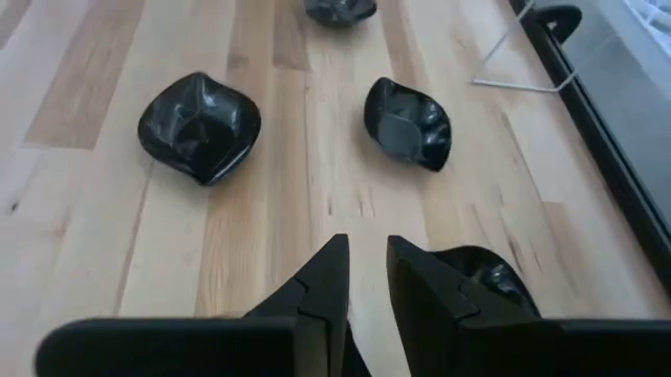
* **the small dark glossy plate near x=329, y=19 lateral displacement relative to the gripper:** 0.7 inches to the left
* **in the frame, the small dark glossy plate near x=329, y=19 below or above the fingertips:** above
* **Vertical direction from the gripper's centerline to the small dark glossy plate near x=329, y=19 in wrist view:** up
